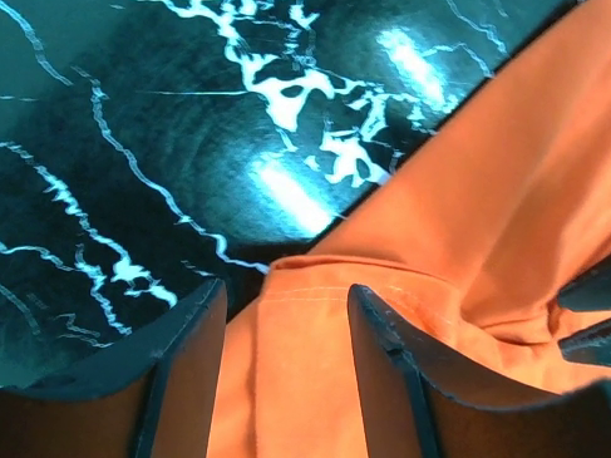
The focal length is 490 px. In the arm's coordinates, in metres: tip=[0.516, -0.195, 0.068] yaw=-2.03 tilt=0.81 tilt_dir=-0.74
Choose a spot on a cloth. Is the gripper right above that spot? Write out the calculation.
Cloth: pixel (568, 153)
Where the gripper would land: (252, 270)
Offset right in the picture: about 0.147 m
Offset up in the picture: about 0.052 m
Picture right, in the arm's axes = (cos(yaw), sin(yaw)) = (cos(-2.03), sin(-2.03)) = (-0.443, -0.896)
Picture up, in the arm's axes = (-sin(yaw), cos(yaw)) = (0.896, -0.443)
Move = offset right * picture right + offset up * picture up = 0.147 * (-0.443, -0.896) + 0.052 * (0.896, -0.443) = (-0.019, -0.155) m
Target = tip + move = (0.516, -0.195) + (-0.019, -0.155) = (0.497, -0.350) m
Length of the move = sqrt((-0.019)^2 + (-0.155)^2) = 0.156 m
Lined up (within 0.02 m)? 0.156 >= 0.02, so no
